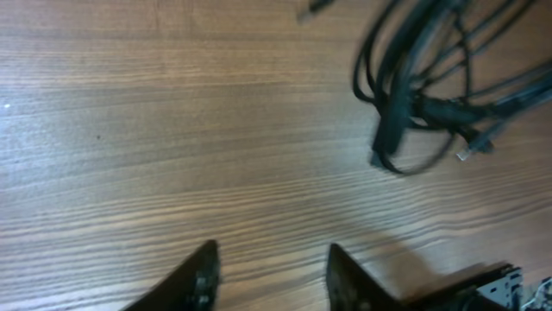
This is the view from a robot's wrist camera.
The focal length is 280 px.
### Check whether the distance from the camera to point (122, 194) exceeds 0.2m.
yes

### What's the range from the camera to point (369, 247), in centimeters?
The camera is 40.9cm from point (369, 247).

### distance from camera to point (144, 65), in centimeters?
Close to 30.1cm.

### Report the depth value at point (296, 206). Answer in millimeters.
It's 366mm away.

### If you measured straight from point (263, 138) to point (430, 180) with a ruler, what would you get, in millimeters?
It comes to 287mm.

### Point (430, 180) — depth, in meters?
Somewhere near 0.446m.

